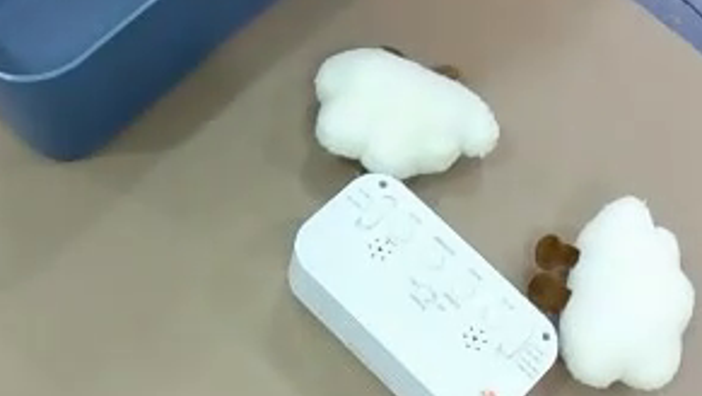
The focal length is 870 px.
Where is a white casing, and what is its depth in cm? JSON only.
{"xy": [445, 332], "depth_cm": 40.8}
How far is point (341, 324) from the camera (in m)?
0.431
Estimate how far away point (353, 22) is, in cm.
53.3
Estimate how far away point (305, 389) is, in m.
0.443
